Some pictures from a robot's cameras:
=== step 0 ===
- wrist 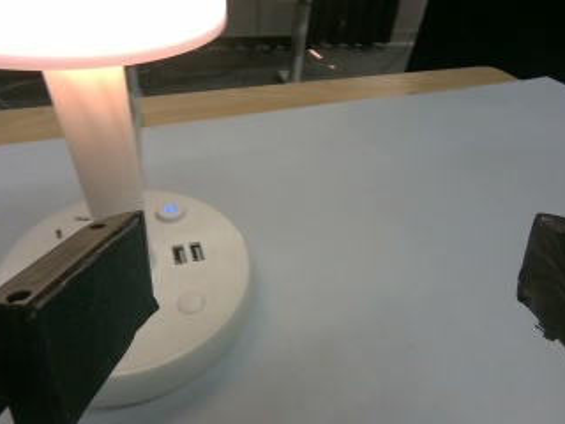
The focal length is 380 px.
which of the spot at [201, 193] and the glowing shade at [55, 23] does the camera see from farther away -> the spot at [201, 193]
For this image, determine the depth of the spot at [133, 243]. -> roughly 0.083 m
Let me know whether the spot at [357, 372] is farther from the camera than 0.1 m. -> yep
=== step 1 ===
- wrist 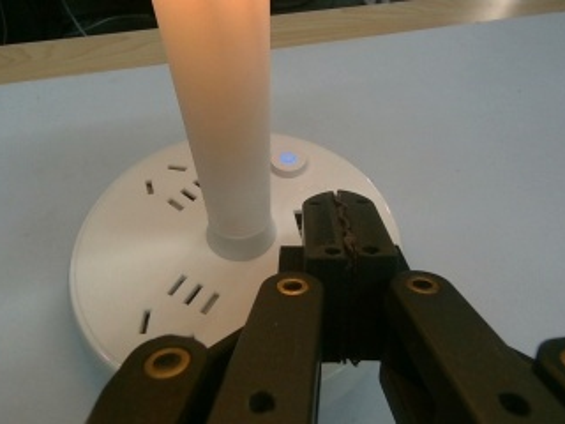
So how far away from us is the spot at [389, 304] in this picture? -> roughly 0.072 m
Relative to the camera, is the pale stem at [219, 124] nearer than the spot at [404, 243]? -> yep
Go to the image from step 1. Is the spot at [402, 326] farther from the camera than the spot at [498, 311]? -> nope
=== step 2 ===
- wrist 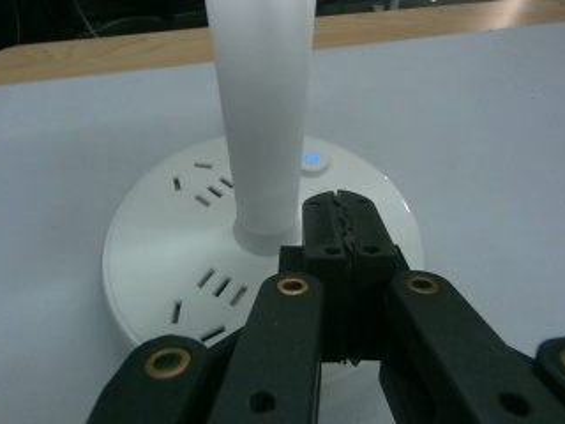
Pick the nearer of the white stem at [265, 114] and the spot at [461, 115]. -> the white stem at [265, 114]
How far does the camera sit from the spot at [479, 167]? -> roughly 0.207 m
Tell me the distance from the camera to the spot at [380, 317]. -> roughly 0.077 m
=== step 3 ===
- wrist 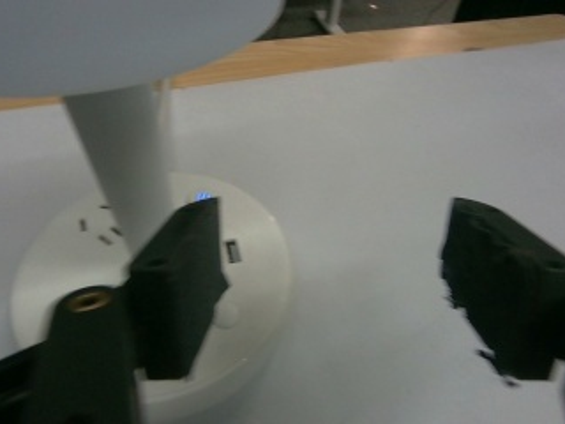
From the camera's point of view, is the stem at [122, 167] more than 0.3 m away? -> nope
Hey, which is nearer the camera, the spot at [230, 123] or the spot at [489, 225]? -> the spot at [489, 225]
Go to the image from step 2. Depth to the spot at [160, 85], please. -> roughly 0.251 m
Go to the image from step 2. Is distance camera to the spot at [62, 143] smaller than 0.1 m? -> nope
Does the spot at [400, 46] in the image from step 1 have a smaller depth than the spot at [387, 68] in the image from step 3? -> yep
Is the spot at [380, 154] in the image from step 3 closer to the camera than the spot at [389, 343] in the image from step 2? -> nope
